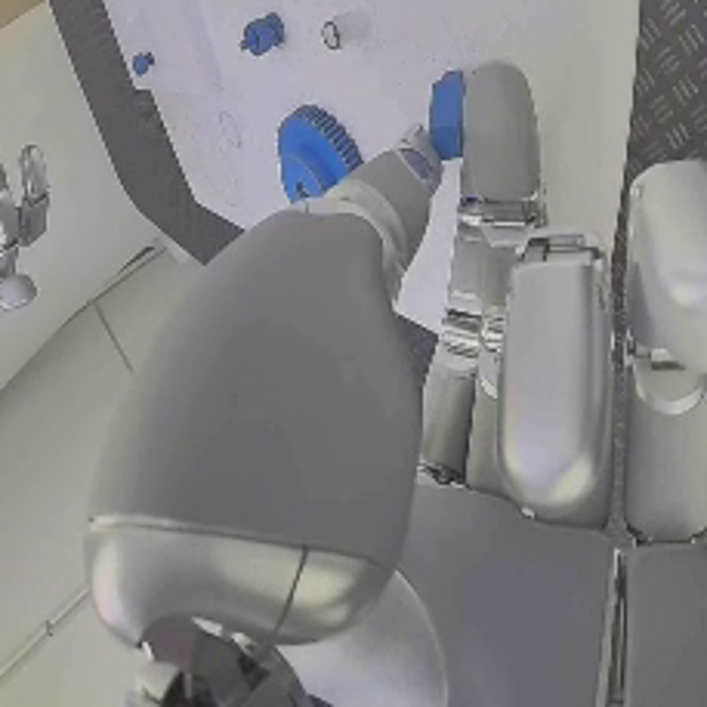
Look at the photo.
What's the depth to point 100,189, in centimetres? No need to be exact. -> 152 cm
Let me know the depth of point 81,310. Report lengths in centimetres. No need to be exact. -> 162 cm
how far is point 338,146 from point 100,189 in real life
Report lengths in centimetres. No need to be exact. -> 176 cm
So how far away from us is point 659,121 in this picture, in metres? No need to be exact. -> 0.09 m
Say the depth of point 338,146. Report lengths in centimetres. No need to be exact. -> 18 cm
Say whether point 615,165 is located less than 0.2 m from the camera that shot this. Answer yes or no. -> yes
